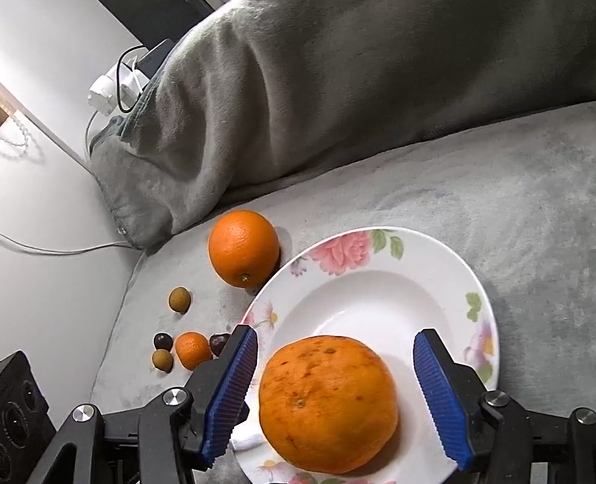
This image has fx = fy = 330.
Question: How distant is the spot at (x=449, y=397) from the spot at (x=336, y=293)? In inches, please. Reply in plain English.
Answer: Going straight from the spot at (x=336, y=293) to the spot at (x=449, y=397) covers 5.9 inches.

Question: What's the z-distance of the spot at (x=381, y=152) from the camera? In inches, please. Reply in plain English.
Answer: In this image, the depth of the spot at (x=381, y=152) is roughly 11.9 inches.

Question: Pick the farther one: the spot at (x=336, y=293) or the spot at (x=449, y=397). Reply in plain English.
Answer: Measured from the camera, the farther of the spot at (x=336, y=293) and the spot at (x=449, y=397) is the spot at (x=336, y=293).

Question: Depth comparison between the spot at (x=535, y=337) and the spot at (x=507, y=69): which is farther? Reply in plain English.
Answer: Ranking the spot at (x=535, y=337) and the spot at (x=507, y=69) by depth, the farther comes out as the spot at (x=507, y=69).

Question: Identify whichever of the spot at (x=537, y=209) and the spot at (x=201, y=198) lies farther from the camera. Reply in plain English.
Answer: In terms of distance to the camera, between the spot at (x=537, y=209) and the spot at (x=201, y=198) the larger belongs to the spot at (x=201, y=198).

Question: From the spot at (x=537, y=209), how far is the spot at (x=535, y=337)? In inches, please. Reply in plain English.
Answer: Taking depth into account, the spot at (x=537, y=209) and the spot at (x=535, y=337) are 3.3 inches apart.

